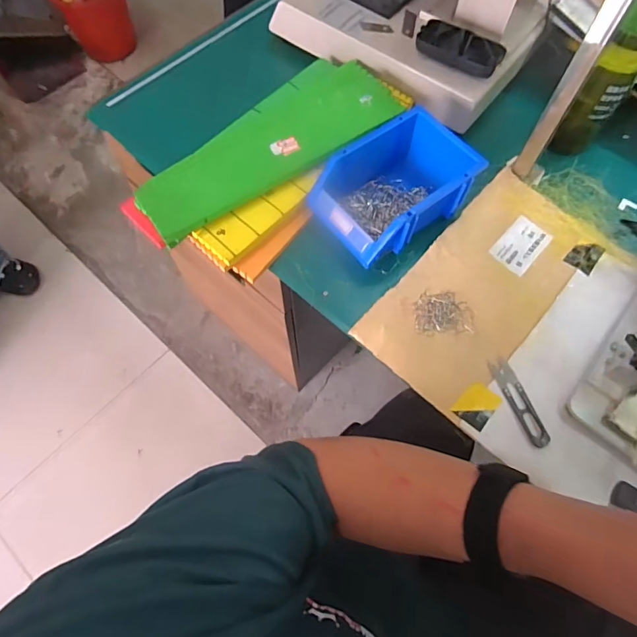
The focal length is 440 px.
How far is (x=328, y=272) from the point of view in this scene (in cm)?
53.5

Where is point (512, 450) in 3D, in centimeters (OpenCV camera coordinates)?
(19.8, 13.5, 44.6)

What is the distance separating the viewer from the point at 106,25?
1789 millimetres

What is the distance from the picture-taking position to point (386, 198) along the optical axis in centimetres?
56.6

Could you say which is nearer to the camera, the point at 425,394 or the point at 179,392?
the point at 425,394

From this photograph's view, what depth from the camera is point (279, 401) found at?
4.003ft

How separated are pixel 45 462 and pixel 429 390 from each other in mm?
1168

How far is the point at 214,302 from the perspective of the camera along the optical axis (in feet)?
4.249

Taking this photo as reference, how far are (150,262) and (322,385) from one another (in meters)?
0.673

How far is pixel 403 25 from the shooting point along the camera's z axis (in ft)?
2.008

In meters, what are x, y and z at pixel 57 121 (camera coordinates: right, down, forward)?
(-1.060, -0.798, 1.768)

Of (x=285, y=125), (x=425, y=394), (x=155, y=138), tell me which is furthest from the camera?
(x=155, y=138)

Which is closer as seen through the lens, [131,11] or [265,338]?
[265,338]

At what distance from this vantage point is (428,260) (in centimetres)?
53.3

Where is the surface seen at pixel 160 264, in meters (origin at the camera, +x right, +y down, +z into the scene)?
(-0.501, -0.172, 1.382)

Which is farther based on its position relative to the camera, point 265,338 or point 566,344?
point 265,338

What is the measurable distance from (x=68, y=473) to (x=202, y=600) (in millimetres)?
1171

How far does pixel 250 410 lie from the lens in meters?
1.207

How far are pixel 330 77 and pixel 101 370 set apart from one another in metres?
1.071

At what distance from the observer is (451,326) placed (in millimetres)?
504

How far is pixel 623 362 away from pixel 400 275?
24.3 centimetres

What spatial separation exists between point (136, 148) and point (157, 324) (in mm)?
736

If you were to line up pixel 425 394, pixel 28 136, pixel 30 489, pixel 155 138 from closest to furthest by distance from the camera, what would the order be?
pixel 425 394 → pixel 155 138 → pixel 30 489 → pixel 28 136
